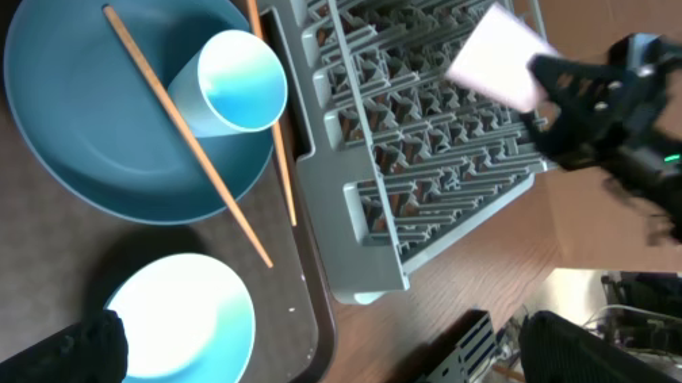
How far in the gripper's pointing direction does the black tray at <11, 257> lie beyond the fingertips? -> 16.7 centimeters
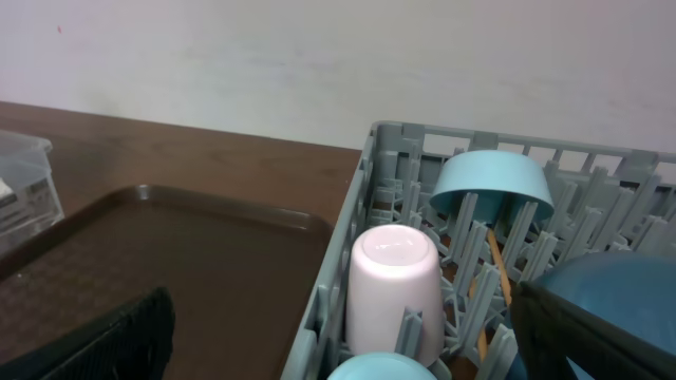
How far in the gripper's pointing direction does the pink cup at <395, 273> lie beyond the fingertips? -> 9.6 centimeters
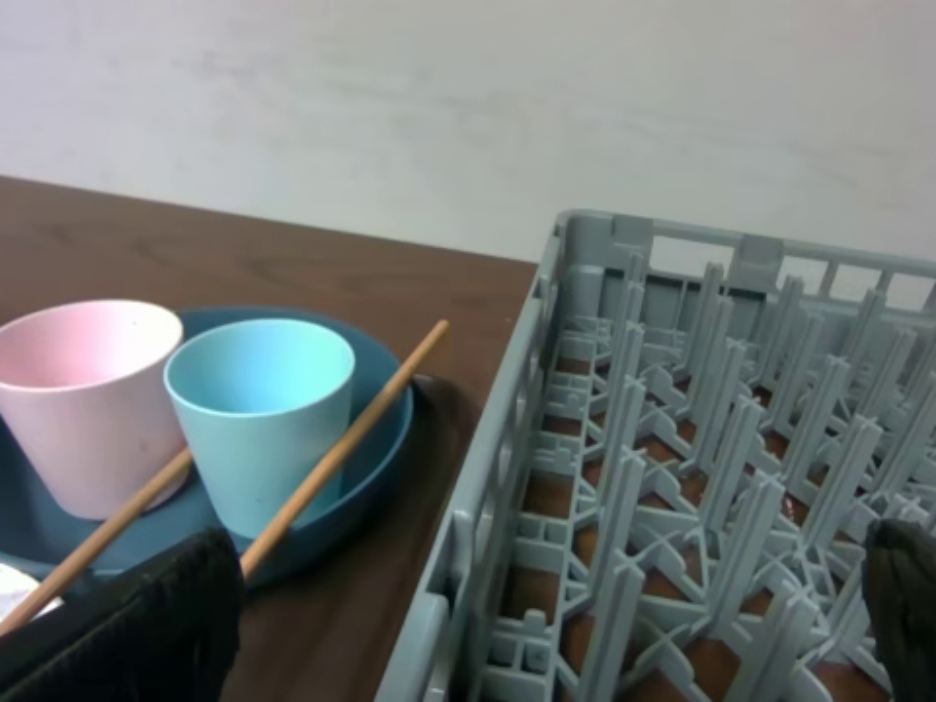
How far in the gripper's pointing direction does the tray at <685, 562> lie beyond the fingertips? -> 16.2 centimeters
